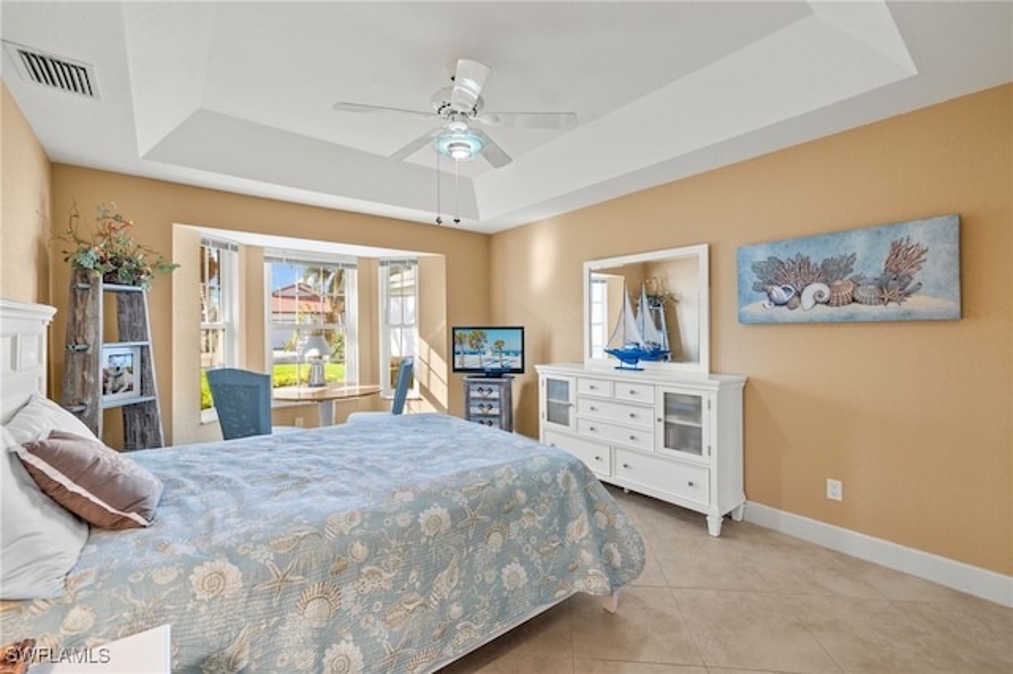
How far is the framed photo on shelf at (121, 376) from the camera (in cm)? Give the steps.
Opposite edges: (116, 344), (116, 400)
Actual size ≈ 37.2 cm
Size in pixels = 400 - 344 = 56 px
Focal length ≈ 450 px
Distance = focal length · actual size / size in pixels = 450 · 37.2 / 56 = 298.9 cm
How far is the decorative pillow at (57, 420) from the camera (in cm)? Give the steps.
Opposite edges: (3, 426), (84, 423)
Actual size ≈ 29.3 cm
Size in pixels = √((84 - 3)² + (426 - 423)²) = 81 px
Distance = focal length · actual size / size in pixels = 450 · 29.3 / 81 = 162.8 cm
